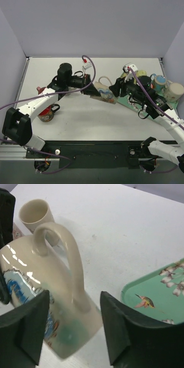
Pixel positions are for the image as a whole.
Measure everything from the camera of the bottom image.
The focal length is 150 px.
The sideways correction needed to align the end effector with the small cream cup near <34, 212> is 13 cm to the left.
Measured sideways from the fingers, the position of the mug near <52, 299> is 2 cm to the left.
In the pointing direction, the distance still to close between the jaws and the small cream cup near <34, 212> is 38 cm.
